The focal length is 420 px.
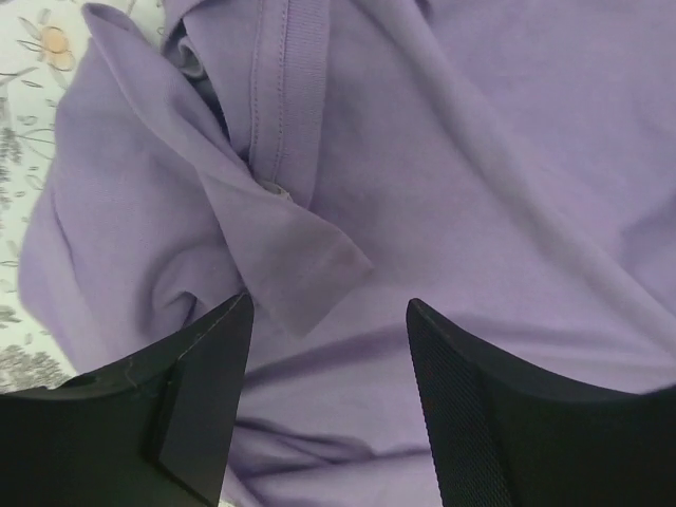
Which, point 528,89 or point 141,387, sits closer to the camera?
point 141,387

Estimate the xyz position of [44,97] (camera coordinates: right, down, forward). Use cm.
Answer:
(-12.7, -7.1, 18.3)

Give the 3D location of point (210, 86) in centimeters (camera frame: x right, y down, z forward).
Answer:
(-4.1, -5.9, 14.2)

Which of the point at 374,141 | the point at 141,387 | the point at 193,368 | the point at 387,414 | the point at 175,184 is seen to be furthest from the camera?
the point at 387,414

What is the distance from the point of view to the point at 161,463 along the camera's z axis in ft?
0.239

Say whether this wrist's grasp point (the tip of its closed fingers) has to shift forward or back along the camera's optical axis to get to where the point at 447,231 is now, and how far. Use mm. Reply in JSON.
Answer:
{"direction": "forward", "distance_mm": 35}

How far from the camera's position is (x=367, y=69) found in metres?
0.166

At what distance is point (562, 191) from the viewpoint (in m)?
0.174

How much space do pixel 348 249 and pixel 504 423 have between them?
0.097 metres

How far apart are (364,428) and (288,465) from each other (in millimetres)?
44

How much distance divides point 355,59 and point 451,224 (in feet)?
0.262

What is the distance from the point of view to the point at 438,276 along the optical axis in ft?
0.627

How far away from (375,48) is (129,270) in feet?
0.418

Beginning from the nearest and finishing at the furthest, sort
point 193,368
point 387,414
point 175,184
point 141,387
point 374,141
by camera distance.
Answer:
point 141,387, point 193,368, point 175,184, point 374,141, point 387,414

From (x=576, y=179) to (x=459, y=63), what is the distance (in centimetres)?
6.8

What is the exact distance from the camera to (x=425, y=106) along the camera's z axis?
0.168 m

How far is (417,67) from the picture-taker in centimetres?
16.4

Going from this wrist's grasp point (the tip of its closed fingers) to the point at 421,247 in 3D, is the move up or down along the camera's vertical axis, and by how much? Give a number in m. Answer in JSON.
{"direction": "up", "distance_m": 0.022}

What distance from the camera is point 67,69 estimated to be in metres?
0.178

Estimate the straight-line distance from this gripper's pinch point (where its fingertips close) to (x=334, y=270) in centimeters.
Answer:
1.5

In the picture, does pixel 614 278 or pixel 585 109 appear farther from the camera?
pixel 614 278

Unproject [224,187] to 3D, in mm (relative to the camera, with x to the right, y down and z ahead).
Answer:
(-36, -24, 140)

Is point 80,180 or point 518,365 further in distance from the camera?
point 80,180

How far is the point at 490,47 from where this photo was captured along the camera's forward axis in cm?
15.9

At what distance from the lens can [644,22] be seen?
15.1 cm

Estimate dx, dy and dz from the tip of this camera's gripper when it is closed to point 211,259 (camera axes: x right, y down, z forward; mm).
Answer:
(-44, -17, 10)

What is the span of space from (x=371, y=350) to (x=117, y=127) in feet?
0.483
